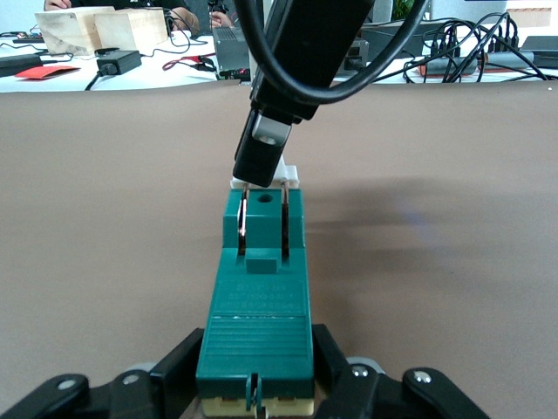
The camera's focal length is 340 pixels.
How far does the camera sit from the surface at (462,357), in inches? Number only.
6.0
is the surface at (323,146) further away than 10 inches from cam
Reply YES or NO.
YES
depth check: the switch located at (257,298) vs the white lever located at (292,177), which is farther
white lever
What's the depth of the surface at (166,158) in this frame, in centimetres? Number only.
33.6
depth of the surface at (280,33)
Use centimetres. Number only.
13.7
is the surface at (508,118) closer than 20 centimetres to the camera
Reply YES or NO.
NO
